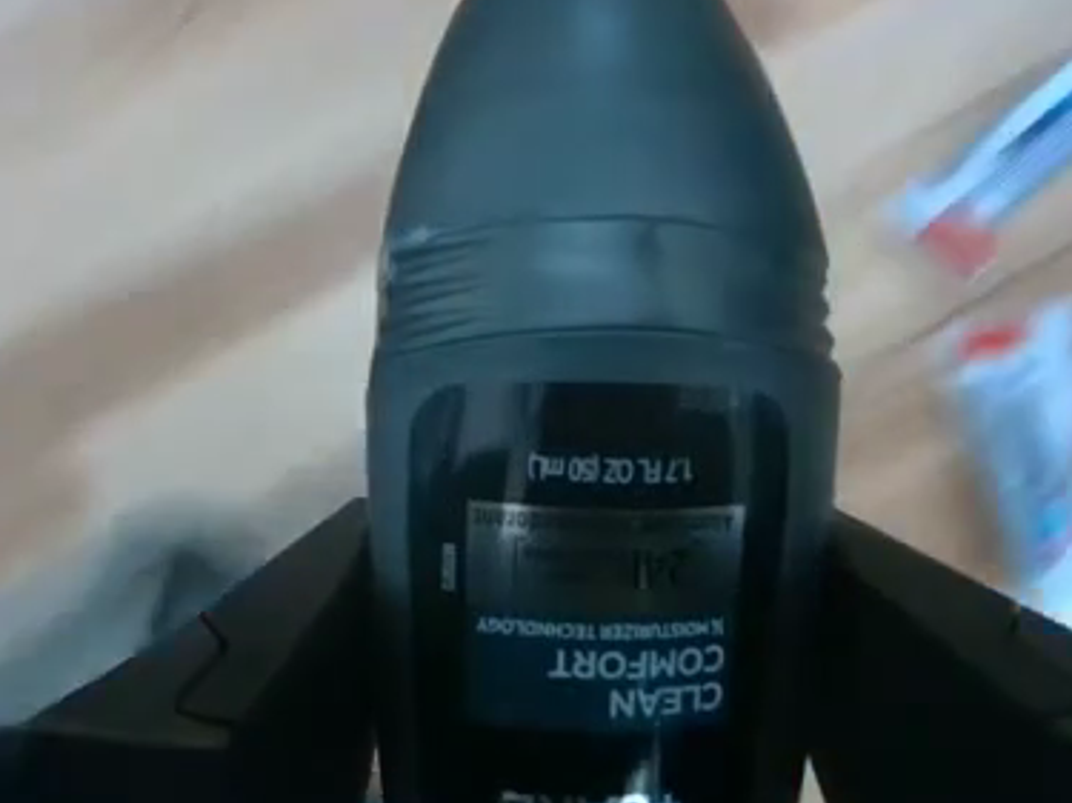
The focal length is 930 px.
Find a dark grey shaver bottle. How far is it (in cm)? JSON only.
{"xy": [604, 390], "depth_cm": 7.3}
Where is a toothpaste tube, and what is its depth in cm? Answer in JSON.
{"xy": [1019, 381], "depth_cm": 28.1}
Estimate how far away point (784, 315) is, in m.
0.08
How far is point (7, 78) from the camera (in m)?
0.30
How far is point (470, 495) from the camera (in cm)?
7.5
